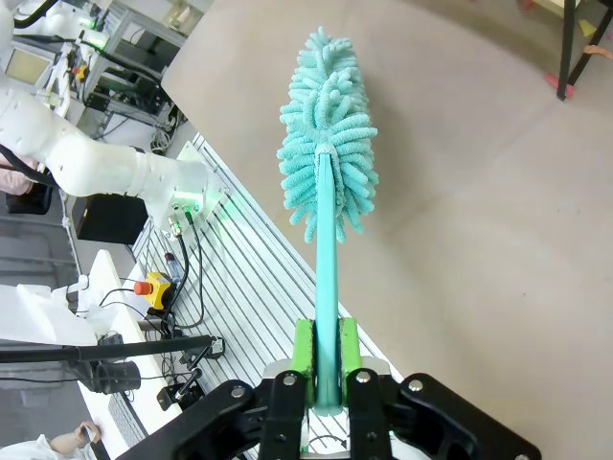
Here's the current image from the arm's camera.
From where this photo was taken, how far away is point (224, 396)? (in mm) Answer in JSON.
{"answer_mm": 98}

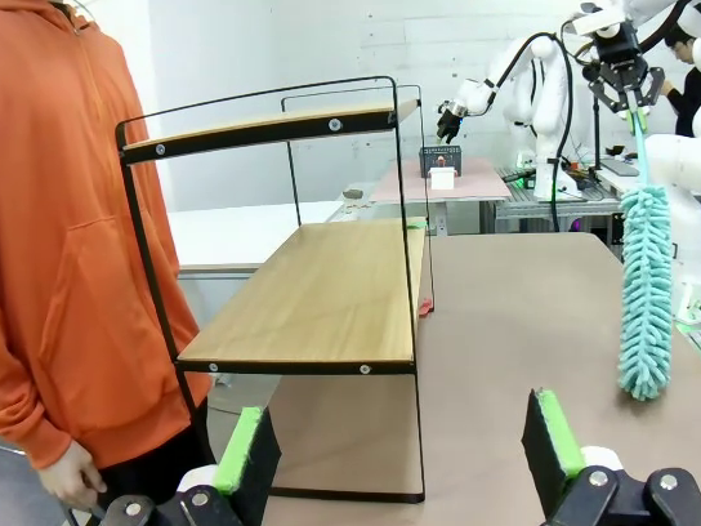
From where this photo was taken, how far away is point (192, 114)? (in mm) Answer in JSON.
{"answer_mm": 2122}

